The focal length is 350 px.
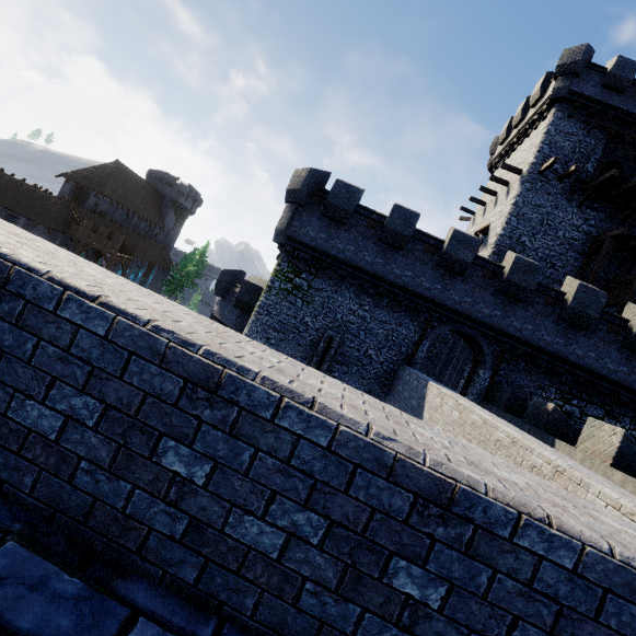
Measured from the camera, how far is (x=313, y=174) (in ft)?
55.0

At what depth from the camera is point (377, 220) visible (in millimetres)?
16696

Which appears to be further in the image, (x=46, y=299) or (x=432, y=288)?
(x=432, y=288)

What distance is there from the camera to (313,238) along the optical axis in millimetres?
16992

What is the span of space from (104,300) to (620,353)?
20.4 metres

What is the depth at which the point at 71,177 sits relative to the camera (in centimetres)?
4592

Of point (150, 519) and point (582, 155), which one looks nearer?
point (150, 519)

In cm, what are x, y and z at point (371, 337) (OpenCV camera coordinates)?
(264, 92, 1712)

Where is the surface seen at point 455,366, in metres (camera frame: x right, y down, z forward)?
(9.16, 3.14, 23.20)

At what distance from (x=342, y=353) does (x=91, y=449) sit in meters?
15.7

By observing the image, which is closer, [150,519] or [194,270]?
[150,519]

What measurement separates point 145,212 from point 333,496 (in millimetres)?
62052

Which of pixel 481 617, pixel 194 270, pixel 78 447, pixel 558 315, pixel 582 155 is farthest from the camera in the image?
pixel 194 270

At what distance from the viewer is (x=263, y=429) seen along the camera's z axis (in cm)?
159

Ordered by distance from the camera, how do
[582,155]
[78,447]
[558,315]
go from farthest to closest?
[582,155]
[558,315]
[78,447]

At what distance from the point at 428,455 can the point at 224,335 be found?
1.35m

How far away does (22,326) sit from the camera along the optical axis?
5.57 ft

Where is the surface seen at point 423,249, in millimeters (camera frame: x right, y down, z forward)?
(5030, -3323, 16513)

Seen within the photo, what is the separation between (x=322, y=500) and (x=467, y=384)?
697 inches

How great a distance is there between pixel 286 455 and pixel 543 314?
58.9 ft

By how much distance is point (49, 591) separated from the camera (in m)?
1.38

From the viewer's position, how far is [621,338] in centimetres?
1577

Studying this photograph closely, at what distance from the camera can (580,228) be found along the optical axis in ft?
68.4
